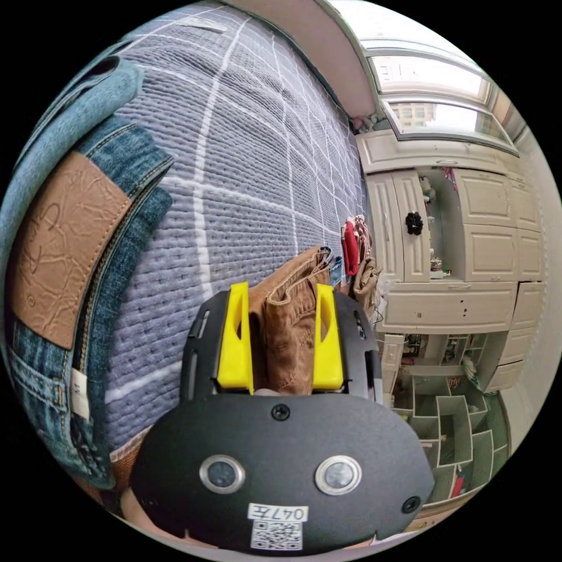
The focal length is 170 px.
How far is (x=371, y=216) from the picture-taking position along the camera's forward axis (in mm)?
2128

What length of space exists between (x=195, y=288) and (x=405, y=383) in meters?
4.56

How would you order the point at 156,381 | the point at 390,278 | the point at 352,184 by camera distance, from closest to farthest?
the point at 156,381 → the point at 352,184 → the point at 390,278

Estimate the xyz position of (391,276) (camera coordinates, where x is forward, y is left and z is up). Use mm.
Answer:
(2139, -1619, 148)

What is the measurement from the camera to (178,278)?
20.3 cm

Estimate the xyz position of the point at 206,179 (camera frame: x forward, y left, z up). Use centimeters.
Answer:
(23.9, 13.6, 18.9)

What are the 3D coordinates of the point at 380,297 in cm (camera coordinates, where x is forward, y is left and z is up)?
(193.1, -126.8, -15.2)

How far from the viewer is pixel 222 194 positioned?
0.887 feet

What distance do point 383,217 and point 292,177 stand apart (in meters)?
2.20

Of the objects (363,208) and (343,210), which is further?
(363,208)

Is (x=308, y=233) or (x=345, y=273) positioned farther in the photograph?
(x=345, y=273)

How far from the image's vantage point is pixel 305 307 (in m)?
0.41

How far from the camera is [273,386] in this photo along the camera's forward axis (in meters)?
0.32

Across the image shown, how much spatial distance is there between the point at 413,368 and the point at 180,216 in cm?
435.5

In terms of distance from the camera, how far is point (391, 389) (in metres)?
2.36

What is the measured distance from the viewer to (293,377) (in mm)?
340

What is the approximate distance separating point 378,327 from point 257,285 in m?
2.65

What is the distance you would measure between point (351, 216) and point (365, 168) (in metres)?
1.40

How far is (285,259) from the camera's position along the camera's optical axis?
0.45 metres

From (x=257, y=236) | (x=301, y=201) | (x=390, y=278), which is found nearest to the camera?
(x=257, y=236)

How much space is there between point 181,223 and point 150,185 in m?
0.08

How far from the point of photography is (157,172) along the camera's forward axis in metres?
0.13

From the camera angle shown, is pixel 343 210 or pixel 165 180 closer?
pixel 165 180
